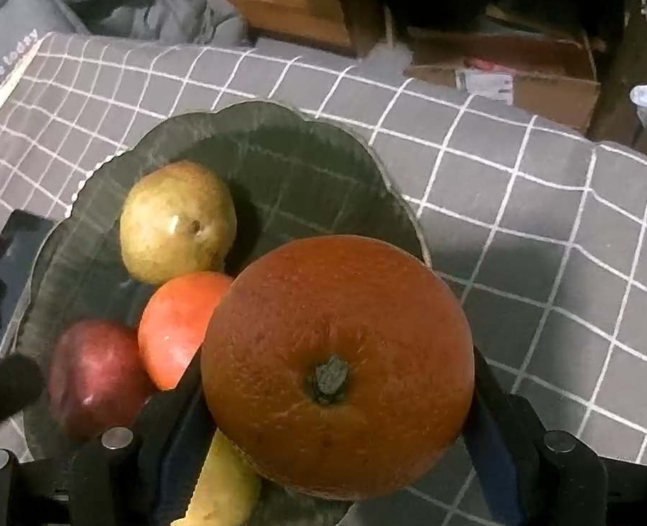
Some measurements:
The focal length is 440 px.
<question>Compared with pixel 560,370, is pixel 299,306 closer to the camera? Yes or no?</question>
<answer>yes</answer>
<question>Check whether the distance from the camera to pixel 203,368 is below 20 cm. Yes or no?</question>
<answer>yes</answer>
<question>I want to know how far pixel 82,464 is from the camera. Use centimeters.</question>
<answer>6.7 cm</answer>
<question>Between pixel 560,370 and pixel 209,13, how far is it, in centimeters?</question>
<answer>84.2 cm</answer>
